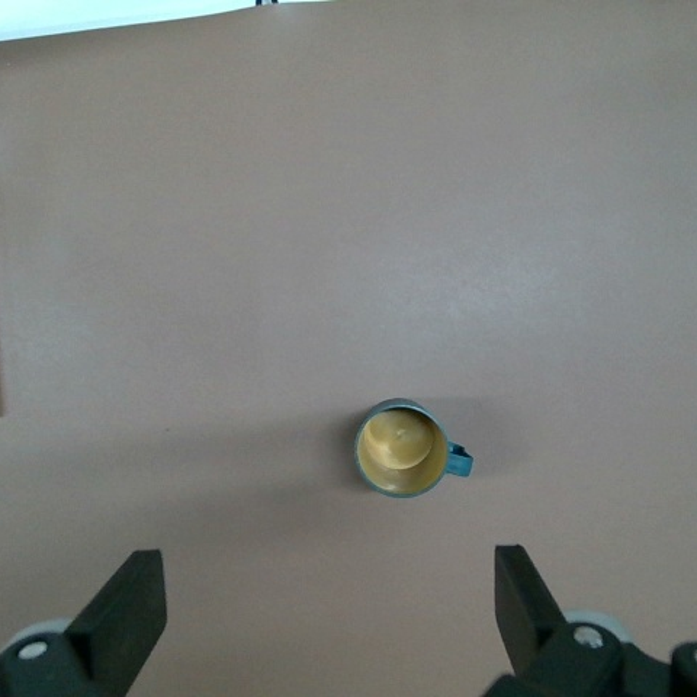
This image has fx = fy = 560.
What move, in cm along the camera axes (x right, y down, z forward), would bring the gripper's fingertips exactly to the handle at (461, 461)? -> 9.2, 3.8, 33.5
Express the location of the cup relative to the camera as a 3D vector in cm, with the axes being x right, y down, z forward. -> 3.4, 10.2, 57.4
